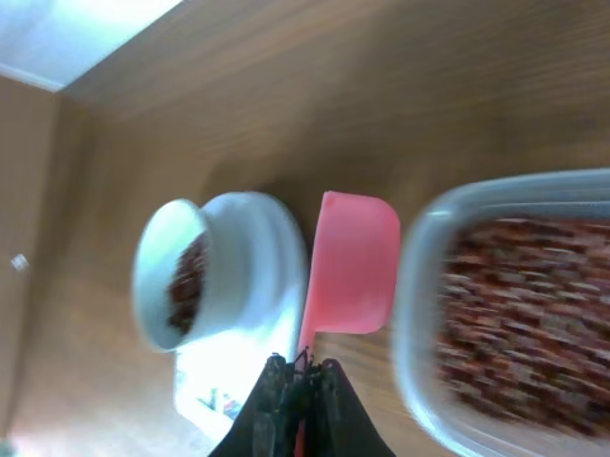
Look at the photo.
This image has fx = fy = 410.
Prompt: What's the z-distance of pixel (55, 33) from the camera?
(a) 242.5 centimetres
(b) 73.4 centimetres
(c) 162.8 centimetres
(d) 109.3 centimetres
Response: b

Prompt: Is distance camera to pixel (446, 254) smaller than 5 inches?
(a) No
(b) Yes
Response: a

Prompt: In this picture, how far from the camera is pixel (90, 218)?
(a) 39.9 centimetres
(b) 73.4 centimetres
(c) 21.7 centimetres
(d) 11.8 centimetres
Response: b

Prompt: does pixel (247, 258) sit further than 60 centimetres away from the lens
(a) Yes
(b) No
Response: b

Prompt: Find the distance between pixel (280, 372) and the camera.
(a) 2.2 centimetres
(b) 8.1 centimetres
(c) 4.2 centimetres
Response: b

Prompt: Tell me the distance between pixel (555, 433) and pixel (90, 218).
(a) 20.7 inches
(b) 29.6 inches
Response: b

